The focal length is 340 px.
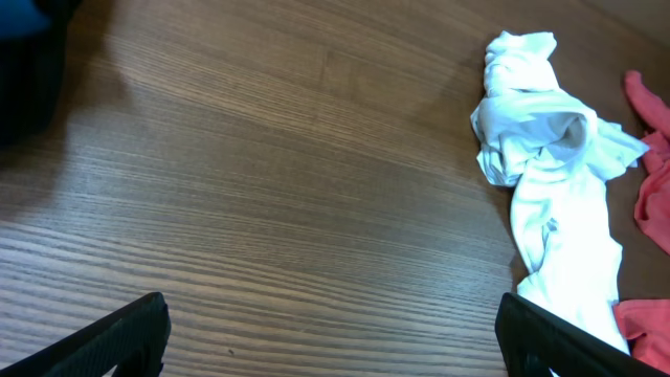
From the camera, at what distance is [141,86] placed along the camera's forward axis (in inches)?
10.70

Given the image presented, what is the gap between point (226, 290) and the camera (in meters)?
0.259

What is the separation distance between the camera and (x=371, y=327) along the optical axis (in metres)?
0.293

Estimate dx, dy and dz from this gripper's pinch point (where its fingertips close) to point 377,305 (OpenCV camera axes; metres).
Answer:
(0.038, 0.068, 0.204)

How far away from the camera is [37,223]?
0.741ft

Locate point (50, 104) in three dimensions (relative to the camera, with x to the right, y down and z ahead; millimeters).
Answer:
(-201, -60, 237)

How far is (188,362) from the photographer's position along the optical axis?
238mm

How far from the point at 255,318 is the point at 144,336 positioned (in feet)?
0.623

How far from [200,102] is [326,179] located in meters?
0.126

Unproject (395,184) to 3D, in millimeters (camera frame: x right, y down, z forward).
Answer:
(59, -5, 337)

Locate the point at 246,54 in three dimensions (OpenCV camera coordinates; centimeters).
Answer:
(-8.2, -12.4, 31.2)

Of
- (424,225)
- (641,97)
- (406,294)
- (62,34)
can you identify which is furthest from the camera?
(641,97)

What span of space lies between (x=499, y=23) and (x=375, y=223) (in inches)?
13.77

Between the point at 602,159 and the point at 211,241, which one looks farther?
the point at 602,159

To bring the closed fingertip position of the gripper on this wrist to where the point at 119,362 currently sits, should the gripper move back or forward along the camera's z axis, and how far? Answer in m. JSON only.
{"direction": "back", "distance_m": 0.020}

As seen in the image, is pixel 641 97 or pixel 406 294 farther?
pixel 641 97

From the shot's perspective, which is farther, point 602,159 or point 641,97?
point 641,97

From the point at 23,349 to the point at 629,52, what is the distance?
0.845m

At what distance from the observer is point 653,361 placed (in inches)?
15.58

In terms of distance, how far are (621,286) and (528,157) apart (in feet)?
0.708

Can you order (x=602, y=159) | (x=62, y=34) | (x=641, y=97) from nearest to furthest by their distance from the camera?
(x=62, y=34), (x=602, y=159), (x=641, y=97)

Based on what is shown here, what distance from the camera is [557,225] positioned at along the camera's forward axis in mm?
385

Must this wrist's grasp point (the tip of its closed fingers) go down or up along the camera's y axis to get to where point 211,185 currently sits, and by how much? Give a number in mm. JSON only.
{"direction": "up", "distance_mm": 37}

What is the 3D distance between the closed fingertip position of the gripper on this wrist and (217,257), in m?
0.190

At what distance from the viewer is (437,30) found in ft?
1.350

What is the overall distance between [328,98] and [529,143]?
0.232m

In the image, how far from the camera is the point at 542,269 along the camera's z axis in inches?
14.36
